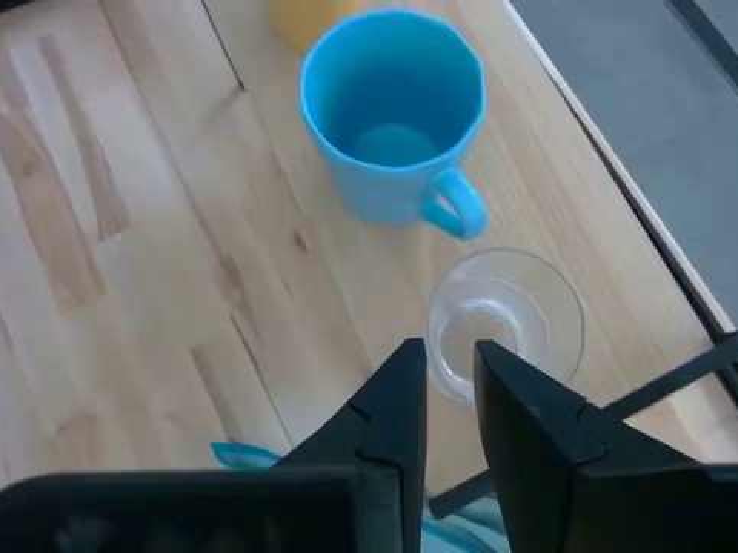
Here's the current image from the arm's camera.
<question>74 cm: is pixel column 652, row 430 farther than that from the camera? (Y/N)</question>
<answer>N</answer>
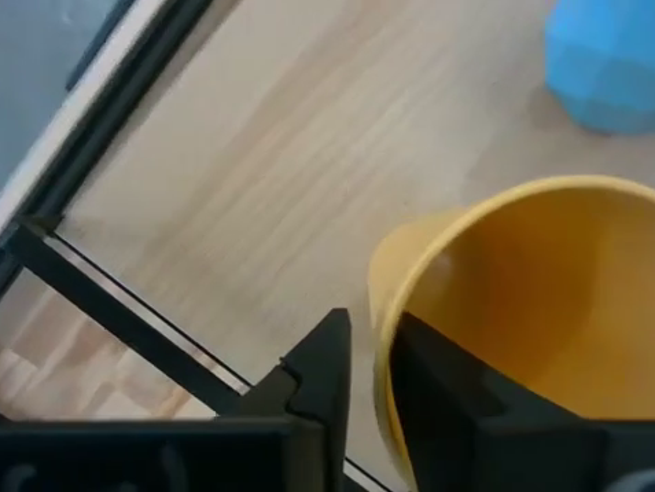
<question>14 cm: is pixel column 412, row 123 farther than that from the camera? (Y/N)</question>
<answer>Y</answer>
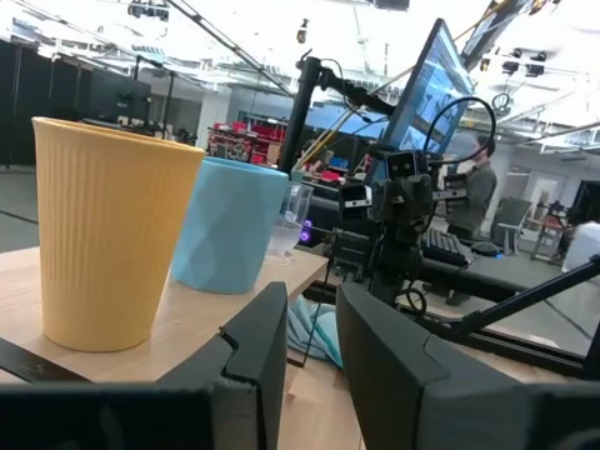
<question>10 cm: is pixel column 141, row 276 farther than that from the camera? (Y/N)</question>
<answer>Y</answer>
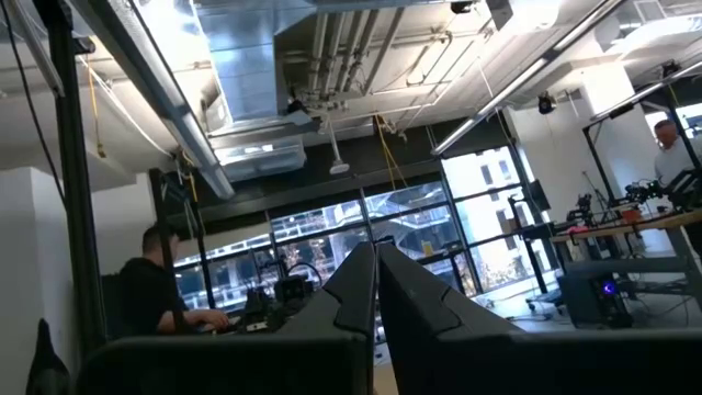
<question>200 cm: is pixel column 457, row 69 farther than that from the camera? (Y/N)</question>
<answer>Y</answer>
